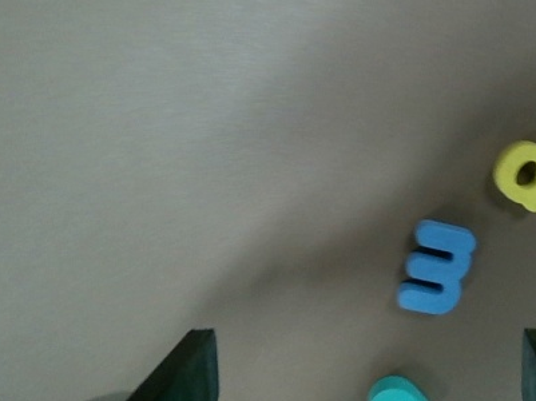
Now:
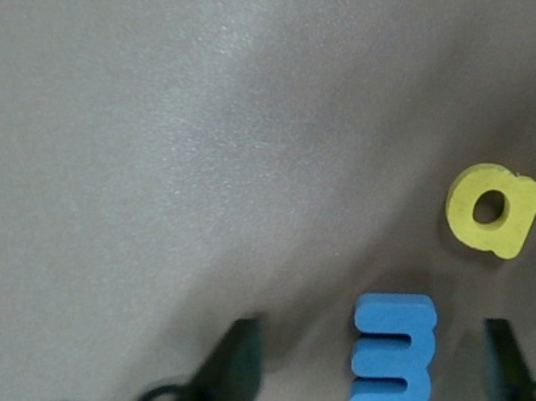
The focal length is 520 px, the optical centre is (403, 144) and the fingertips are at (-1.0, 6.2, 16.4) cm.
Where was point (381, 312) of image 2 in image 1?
[435, 233]
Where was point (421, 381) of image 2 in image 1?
[454, 288]
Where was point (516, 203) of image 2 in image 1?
out of view
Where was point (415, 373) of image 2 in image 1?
[451, 282]
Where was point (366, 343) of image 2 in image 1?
[419, 255]
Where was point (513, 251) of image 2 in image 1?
out of view
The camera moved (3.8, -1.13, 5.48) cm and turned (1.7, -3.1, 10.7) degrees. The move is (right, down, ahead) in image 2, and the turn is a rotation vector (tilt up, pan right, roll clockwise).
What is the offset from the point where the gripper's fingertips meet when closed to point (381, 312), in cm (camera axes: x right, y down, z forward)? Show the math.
In image 1: (435, 233)
Lens distortion: small
With the camera's turn undone = (435, 233) rotated by (-1.7, 3.1, -10.7) degrees = (481, 239)
Shift in x = 481 - 381 = 100 px
Pixels from centre = 481 - 403 = 78 px
Depth = (focal length * move right - pixels from centre * move ahead) / shift = (520 * 3.8 - 78 * 5.48) / 100 = (1976 - 427.44) / 100 = 1548.56 / 100 = 15.5 cm
Right of the camera = (x - centre x) * depth / focal length = (381 - 403) * 15.5 / 520 = -0.7 cm
Down from the camera = (y - centre y) * depth / focal length = (312 - 144) * 15.5 / 520 = 5.0 cm
From the fingertips = (right, down, depth) - fingertips = (-0.7, 5.0, 15.5) - (-1.0, 6.2, 16.4) = (0.3, -1.2, -0.9) cm
Would the fingertips close on that exact spot? maybe
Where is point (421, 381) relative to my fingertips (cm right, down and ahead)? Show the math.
In image 1: (454, 288)
Lens distortion: small
With the camera's turn undone = (454, 288) rotated by (-1.7, 3.1, -10.7) degrees = (511, 291)
Shift in x = 511 - 421 = 90 px
Pixels from centre = 511 - 403 = 108 px
Depth = (focal length * move right - pixels from centre * move ahead) / shift = (520 * 3.8 - 108 * 5.48) / 90 = (1976 - 591.84) / 90 = 1384.16 / 90 = 15.4 cm
Right of the camera = (x - centre x) * depth / focal length = (421 - 403) * 15.4 / 520 = 0.5 cm
Down from the camera = (y - centre y) * depth / focal length = (381 - 144) * 15.4 / 520 = 7.0 cm
From the fingertips = (right, down, depth) - fingertips = (0.5, 7.0, 15.4) - (-1.0, 6.2, 16.4) = (1.5, 0.8, -1.0) cm
Would the fingertips close on that exact spot? yes
